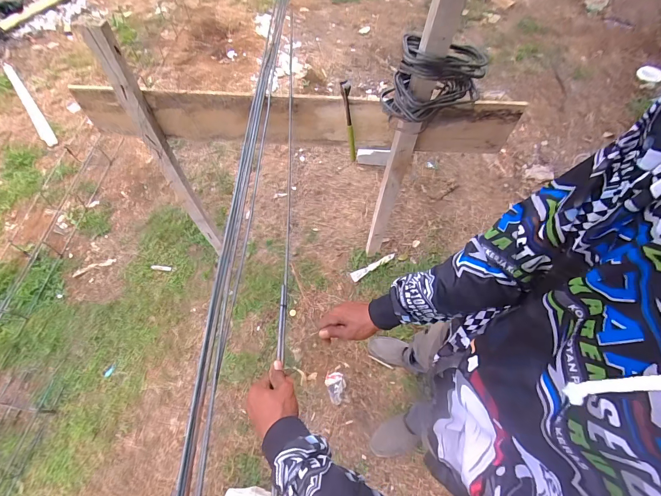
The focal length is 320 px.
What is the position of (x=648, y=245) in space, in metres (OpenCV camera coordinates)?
(0.189, -0.002, 0.189)

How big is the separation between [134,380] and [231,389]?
40.2cm

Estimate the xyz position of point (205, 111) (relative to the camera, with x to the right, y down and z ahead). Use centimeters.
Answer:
(-35.0, -38.3, 89.2)

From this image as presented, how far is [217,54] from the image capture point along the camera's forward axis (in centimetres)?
210.7

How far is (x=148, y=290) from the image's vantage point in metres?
1.454

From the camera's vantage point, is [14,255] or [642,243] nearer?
[642,243]

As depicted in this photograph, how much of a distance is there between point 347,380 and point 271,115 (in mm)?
990

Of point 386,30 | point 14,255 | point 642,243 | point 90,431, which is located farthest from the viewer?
point 386,30

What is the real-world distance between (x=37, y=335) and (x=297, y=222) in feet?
3.987

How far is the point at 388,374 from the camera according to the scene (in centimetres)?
124.7

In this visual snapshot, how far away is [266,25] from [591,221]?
2.575 m

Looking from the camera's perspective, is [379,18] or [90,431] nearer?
[90,431]

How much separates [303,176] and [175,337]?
100.3 cm

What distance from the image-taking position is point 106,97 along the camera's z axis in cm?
88.4

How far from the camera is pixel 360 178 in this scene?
1707 mm

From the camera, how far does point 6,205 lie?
1.643 meters

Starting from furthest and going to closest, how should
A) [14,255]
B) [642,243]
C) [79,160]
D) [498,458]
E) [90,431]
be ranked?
[79,160], [14,255], [90,431], [498,458], [642,243]

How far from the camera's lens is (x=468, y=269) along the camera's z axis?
42.9 cm

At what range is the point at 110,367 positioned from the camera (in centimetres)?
130.2

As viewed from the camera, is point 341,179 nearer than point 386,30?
Yes

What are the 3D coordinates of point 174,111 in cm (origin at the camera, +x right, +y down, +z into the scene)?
(-44.2, -38.7, 89.9)

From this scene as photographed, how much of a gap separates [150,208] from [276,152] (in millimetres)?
739

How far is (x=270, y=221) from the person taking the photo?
5.312 feet
